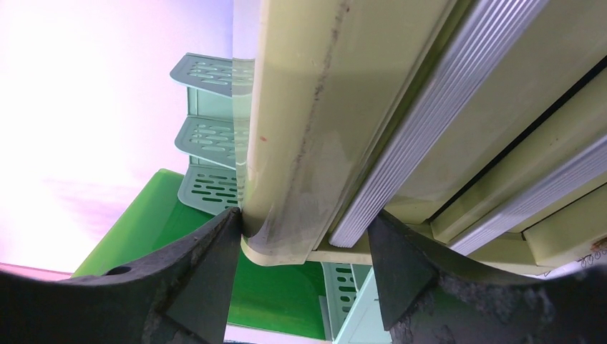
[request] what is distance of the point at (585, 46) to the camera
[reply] About 8.6 centimetres.
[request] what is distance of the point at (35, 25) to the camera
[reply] About 39.4 centimetres.
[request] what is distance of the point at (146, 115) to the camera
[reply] About 50.0 centimetres.
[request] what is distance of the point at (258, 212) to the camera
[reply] About 12.1 centimetres.
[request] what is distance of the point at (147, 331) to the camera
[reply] About 6.2 centimetres.
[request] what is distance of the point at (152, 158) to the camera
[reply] About 57.5 centimetres.
